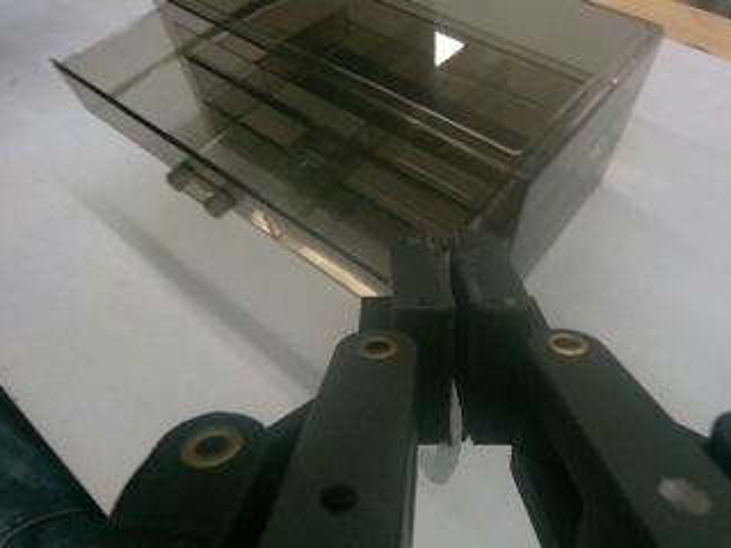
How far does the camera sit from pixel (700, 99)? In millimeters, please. 344mm from the camera.
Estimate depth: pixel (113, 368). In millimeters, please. It's 265mm away.
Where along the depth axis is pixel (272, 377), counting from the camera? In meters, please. I'd say 0.253m.
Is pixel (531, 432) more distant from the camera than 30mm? yes
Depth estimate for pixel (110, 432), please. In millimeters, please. 246mm.
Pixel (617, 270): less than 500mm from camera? yes
